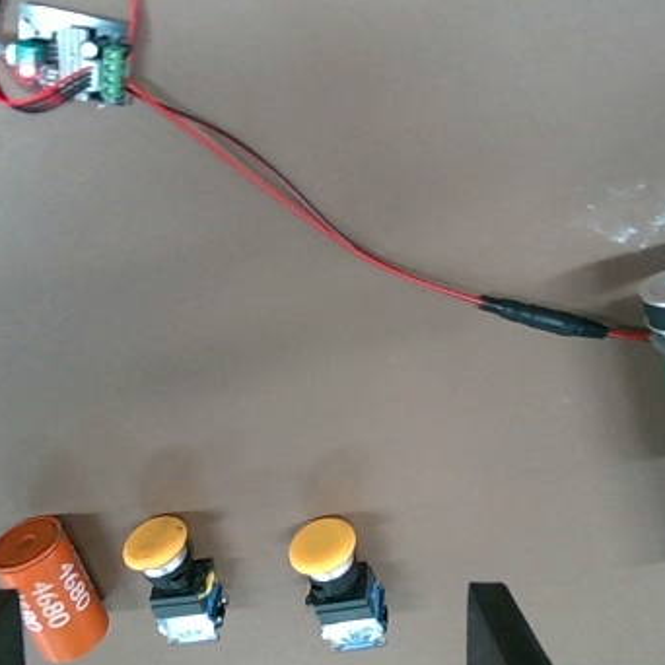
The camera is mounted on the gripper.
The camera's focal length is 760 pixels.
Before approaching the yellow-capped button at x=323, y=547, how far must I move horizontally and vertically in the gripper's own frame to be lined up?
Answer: 0.9 in right; 3.4 in down
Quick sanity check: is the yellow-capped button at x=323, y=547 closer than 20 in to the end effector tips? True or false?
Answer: true
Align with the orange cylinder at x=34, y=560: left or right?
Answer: left
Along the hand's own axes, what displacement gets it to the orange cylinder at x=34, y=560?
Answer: 5.6 in left; 4.0 in down; 10.3 in forward
